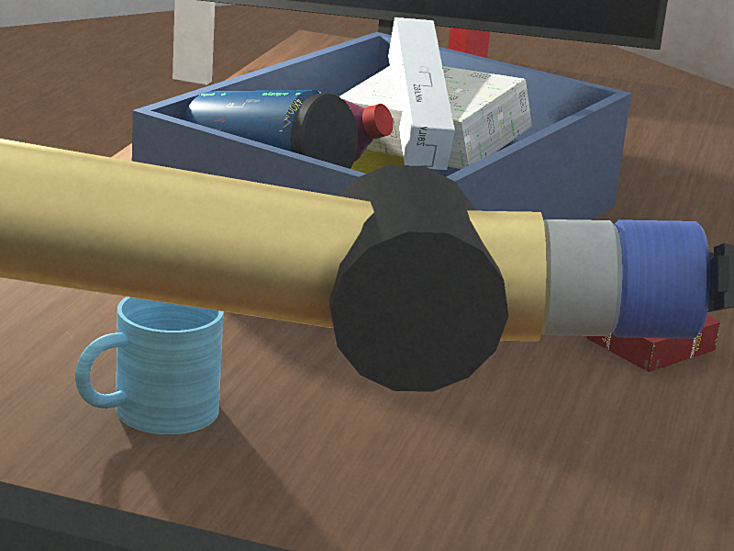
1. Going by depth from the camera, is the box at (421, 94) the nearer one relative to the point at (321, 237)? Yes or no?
no
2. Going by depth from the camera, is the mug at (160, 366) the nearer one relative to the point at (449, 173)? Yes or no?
yes
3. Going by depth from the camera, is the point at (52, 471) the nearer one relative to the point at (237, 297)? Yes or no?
no
